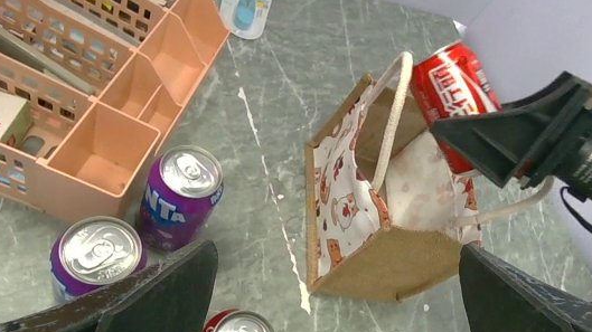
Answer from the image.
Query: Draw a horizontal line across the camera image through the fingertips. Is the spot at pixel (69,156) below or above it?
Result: Above
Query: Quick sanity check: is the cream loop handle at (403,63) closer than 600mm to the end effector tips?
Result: Yes
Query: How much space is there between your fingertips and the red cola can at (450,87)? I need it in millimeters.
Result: 264mm
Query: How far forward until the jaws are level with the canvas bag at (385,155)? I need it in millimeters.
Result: 211mm
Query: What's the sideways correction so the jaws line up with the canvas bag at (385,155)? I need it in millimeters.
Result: Right by 37mm
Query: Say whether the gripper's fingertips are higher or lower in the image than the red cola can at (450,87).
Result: Lower
